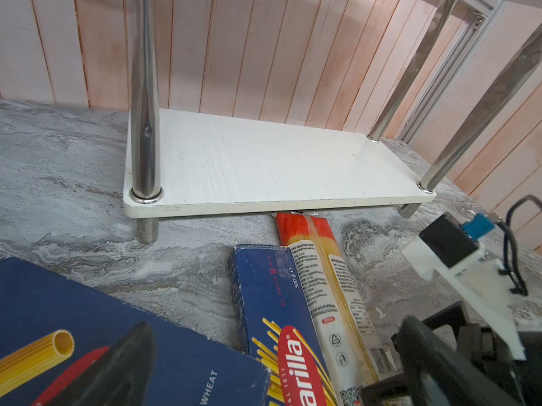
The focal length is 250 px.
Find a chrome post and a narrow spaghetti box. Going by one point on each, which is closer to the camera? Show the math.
Chrome post: pixel (517, 70), depth ≈ 33.8 cm
Narrow spaghetti box: pixel (279, 338), depth ≈ 21.6 cm
Depths: 21.6 < 33.8
Answer: narrow spaghetti box
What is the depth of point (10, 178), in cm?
29.2
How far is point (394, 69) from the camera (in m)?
0.711
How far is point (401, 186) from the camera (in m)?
0.438
